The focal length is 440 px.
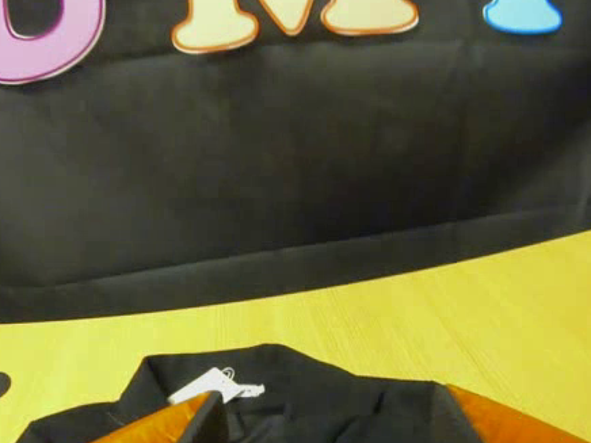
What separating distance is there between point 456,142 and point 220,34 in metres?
0.41

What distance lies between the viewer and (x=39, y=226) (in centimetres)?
59.9

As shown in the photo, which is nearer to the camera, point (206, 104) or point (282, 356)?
point (282, 356)

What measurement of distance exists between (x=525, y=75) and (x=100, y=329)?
0.75 metres

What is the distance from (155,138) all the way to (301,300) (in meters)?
0.32

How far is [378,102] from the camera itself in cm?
60.1

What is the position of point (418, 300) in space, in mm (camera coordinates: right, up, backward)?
(137, -101, -463)

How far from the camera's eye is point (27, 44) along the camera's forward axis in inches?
18.99

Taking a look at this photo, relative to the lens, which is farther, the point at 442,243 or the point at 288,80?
the point at 442,243

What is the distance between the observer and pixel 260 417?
31.4 centimetres

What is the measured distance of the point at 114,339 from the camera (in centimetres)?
44.6

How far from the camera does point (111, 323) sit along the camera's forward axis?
1.567ft

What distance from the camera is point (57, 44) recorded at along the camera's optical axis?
1.611 ft

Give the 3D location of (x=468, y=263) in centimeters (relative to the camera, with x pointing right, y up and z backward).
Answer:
(22.1, -6.2, -51.8)

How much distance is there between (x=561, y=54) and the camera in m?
0.58

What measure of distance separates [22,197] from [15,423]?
15.93 inches

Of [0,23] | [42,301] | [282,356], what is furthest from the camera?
[42,301]

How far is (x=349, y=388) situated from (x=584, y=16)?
769mm

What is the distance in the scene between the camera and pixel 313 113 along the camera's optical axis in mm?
595

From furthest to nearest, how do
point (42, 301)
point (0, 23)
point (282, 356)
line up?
point (42, 301) > point (0, 23) > point (282, 356)

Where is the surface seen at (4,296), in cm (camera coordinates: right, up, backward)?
(-52.9, -15.4, -64.0)

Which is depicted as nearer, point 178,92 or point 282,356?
point 282,356

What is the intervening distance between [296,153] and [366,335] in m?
0.32
